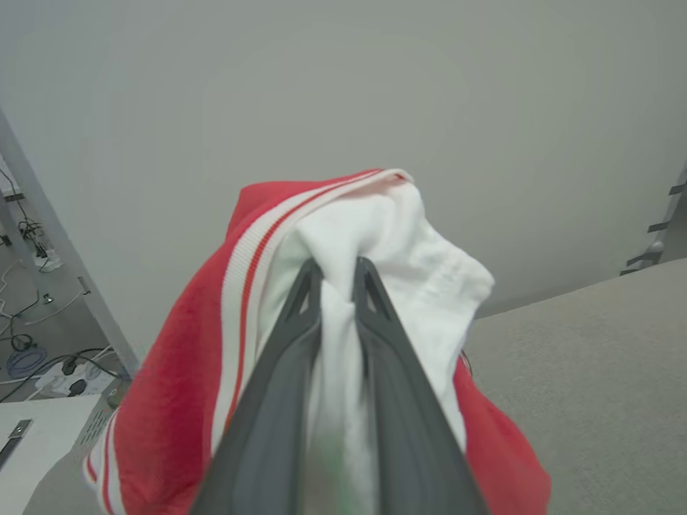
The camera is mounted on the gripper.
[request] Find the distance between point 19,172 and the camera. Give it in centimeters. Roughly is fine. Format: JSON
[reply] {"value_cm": 43}
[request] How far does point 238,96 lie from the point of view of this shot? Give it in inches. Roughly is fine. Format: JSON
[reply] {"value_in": 18}
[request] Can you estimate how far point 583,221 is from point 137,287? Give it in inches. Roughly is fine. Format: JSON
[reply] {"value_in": 34}
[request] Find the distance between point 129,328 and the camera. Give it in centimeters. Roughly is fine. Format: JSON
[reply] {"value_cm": 60}
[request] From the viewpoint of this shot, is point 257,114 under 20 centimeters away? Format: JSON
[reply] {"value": false}
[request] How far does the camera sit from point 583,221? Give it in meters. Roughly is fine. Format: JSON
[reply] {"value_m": 0.75}
